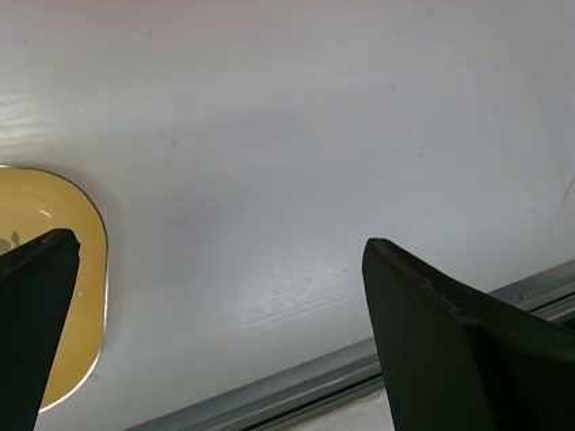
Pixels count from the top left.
**What's the distance to the spot at pixel (440, 191) from the camera position in millimetres? Return JSON.**
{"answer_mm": 462}

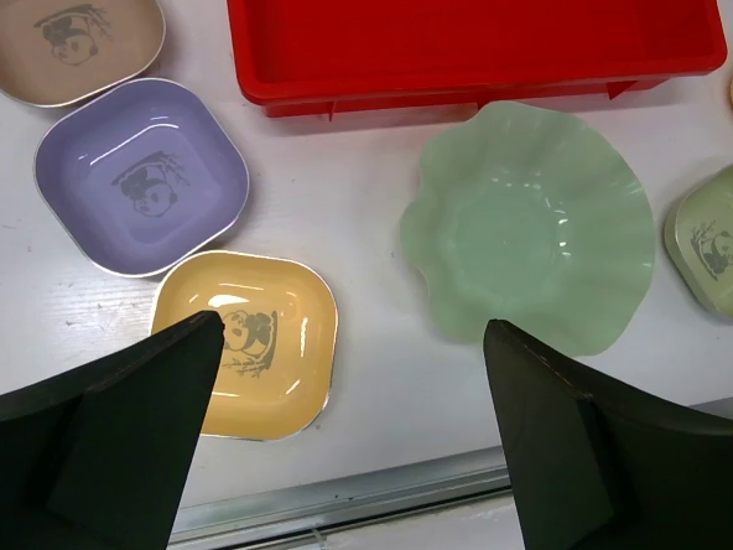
**What's the distance to the spot at pixel (108, 4) from the camera position in millimetres? Return JSON.**
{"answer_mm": 418}

